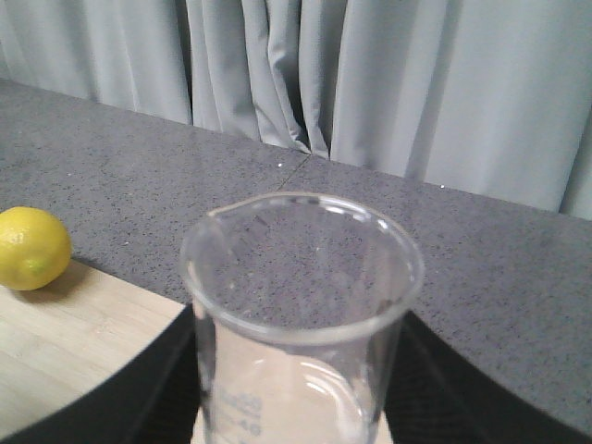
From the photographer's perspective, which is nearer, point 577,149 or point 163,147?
point 577,149

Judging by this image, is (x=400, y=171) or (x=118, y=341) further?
(x=400, y=171)

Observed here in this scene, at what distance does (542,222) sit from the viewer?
52.2 cm

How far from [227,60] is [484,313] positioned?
43.9 cm

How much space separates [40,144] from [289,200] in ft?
2.088

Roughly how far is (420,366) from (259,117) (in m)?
0.596

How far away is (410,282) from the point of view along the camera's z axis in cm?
10.3

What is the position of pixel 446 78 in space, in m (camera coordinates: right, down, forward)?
(0.177, -0.161, 0.548)

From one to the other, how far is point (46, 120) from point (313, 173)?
1.382ft

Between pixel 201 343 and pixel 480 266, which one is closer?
pixel 201 343

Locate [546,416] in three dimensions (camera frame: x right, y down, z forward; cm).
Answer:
(3.7, 3.1, 6.9)

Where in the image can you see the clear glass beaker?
(301, 278)

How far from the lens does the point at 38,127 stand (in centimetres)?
67.3

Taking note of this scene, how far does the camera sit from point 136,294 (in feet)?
1.250

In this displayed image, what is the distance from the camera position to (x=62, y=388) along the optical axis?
0.309 meters

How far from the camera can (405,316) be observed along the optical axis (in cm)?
10.3

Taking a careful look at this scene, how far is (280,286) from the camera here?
12.7cm

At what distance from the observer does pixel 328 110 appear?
0.592m
